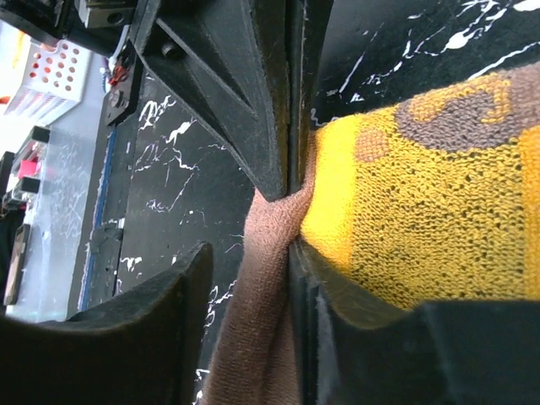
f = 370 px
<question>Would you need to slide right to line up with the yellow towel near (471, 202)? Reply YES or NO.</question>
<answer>YES</answer>
